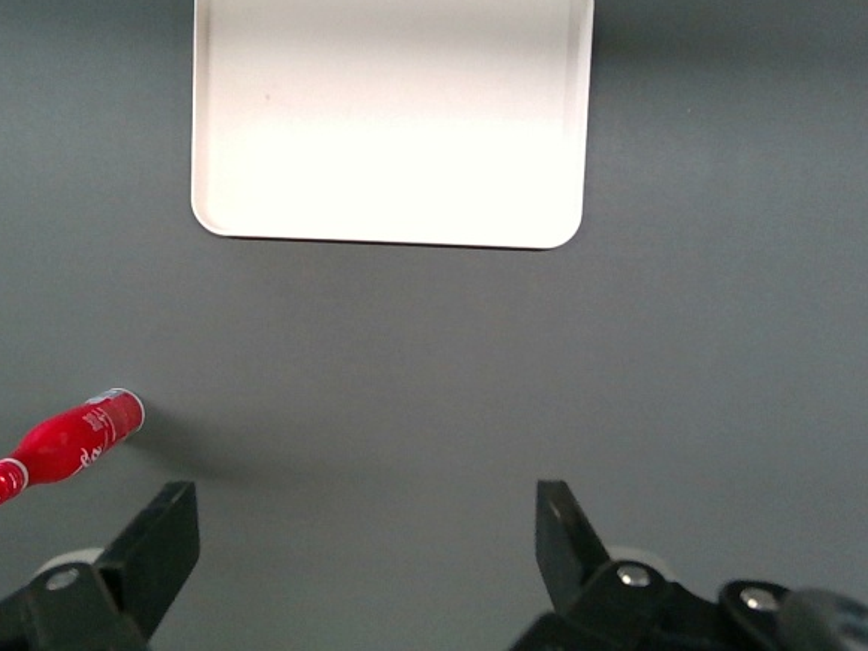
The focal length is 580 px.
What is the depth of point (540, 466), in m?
0.59
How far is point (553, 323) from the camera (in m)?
0.58
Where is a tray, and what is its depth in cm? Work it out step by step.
Location: (384, 99)
Endpoints: (195, 93), (586, 108)
Apparent size = √((586 − 195)² + (108 − 93)²) = 391 px
True size ≈ 37.8 cm
Depth = focal length × true size / apparent size = 580 × 37.8 / 391 = 56.1 cm
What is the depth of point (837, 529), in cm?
59.9
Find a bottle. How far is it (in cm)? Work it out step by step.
Location: (69, 441)
Endpoints: (44, 421), (70, 475)
Apparent size = √((70 − 44)² + (475 − 421)²) = 60 px
True size ≈ 5.0 cm
Depth = focal length × true size / apparent size = 580 × 5.0 / 60 = 48.3 cm
